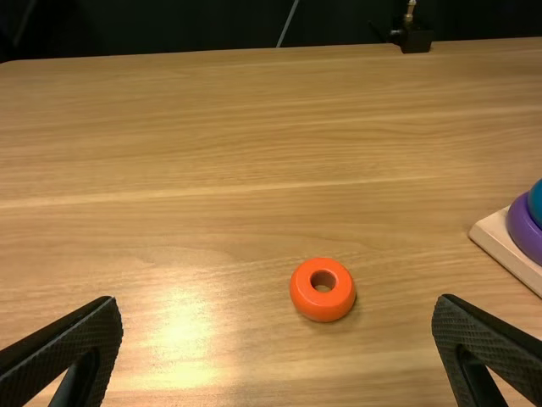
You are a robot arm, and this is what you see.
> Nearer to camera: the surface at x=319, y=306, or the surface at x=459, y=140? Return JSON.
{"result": "surface at x=319, y=306"}
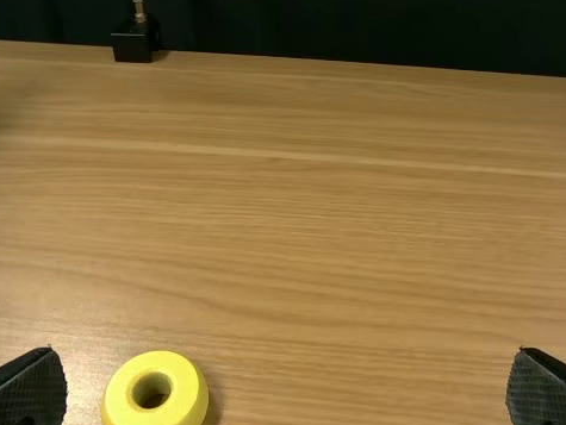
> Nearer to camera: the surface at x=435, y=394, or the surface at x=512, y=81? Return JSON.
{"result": "surface at x=435, y=394"}
